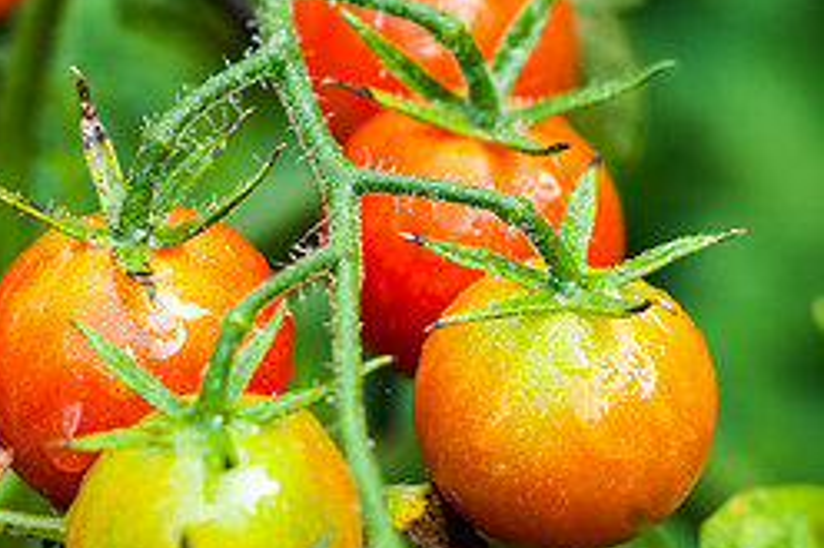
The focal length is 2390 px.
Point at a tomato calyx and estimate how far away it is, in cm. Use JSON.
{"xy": [556, 257], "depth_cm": 21.0}
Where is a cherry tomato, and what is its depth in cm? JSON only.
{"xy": [124, 313], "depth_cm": 21.3}
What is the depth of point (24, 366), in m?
0.21
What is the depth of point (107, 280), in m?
0.21
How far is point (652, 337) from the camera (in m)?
0.21
